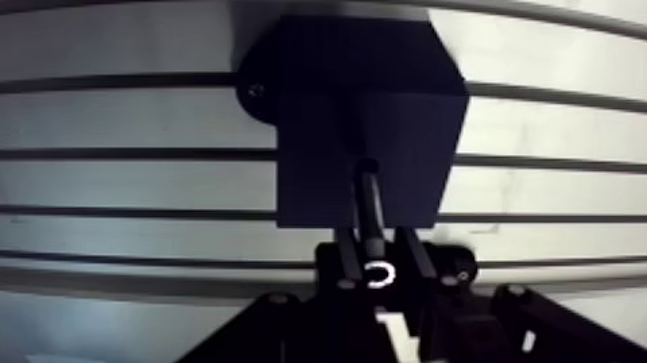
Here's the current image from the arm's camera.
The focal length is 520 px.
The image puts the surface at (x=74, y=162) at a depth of twelve inches.
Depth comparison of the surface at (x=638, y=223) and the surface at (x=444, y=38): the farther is the surface at (x=638, y=223).
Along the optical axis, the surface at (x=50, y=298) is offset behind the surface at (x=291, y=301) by nine inches.
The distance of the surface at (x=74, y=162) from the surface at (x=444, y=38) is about nine inches.
